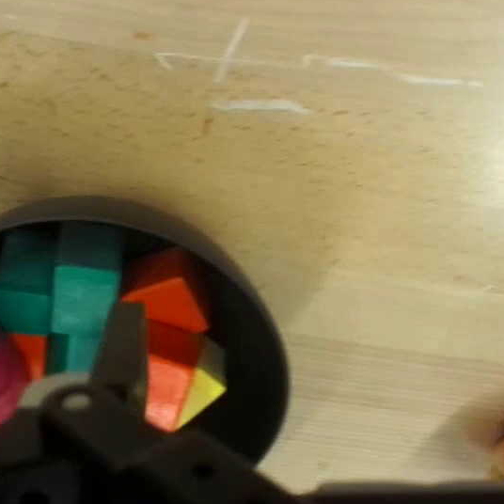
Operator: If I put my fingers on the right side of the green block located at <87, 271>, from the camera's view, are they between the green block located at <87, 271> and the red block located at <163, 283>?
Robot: yes
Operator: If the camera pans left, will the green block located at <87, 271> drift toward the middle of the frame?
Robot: yes
